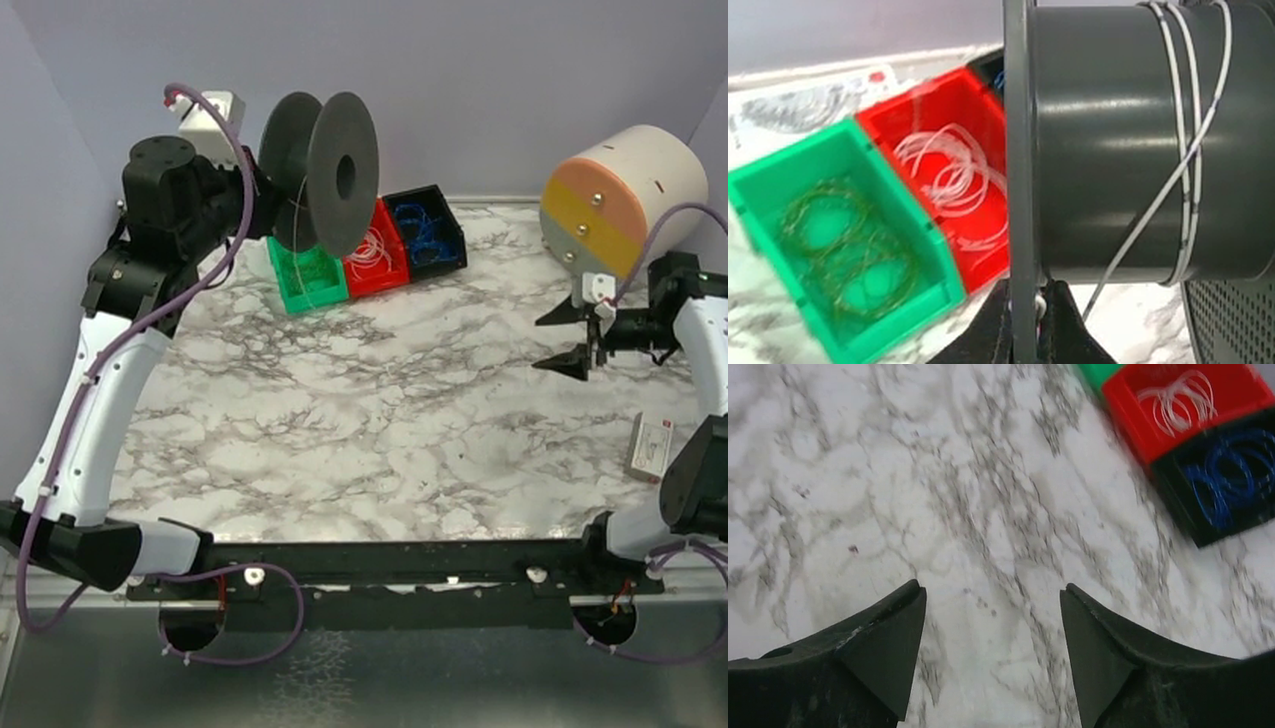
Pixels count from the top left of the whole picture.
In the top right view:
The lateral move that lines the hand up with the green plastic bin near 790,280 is 195 millimeters left.
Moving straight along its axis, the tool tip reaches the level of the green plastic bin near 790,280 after 176 millimeters.
